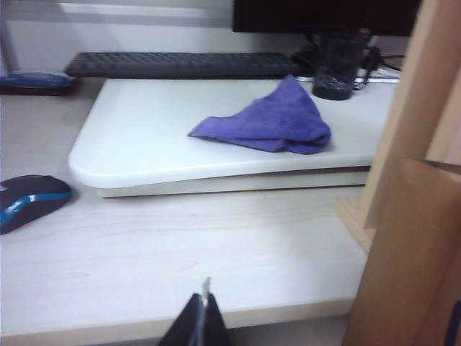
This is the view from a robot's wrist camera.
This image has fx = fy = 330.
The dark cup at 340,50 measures 2.7 in across.
